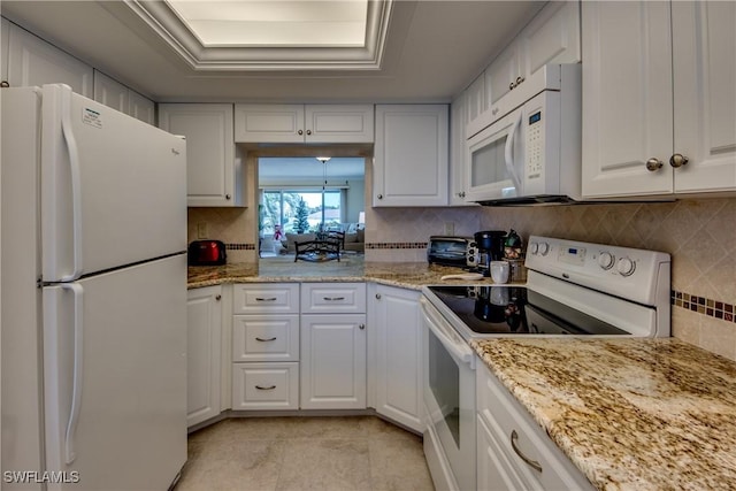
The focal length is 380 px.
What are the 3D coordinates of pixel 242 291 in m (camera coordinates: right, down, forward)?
(-0.75, 0.27, 2.25)

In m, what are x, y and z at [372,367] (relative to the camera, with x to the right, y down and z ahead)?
(0.02, 0.73, 2.28)

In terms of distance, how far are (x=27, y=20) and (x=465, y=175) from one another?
202cm

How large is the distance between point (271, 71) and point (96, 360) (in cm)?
159

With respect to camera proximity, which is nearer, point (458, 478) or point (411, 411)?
point (458, 478)

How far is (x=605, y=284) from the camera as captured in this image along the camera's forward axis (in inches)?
51.3

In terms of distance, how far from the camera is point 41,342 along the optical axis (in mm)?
1032

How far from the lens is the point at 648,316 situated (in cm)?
113

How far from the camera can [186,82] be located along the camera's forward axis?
219 cm

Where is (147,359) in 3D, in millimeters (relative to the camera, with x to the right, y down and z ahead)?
(-833, 431, 1433)

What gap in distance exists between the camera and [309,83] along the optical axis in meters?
2.20

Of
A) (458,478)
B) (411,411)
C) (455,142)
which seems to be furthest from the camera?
(455,142)

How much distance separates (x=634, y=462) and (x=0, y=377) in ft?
4.77

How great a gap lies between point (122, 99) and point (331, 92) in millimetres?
1195

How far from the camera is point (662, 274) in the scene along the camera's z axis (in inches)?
44.5

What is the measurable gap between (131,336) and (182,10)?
1.55 metres

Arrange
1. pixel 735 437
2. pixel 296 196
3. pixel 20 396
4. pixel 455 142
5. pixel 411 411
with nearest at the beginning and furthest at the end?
pixel 735 437 < pixel 20 396 < pixel 411 411 < pixel 455 142 < pixel 296 196

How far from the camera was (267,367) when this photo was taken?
2275 mm

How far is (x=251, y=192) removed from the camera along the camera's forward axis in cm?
290

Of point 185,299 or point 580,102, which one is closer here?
point 580,102

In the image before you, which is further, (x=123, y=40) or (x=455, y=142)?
(x=455, y=142)

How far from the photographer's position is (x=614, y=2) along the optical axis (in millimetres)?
1010

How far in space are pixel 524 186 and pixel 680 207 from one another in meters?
0.44
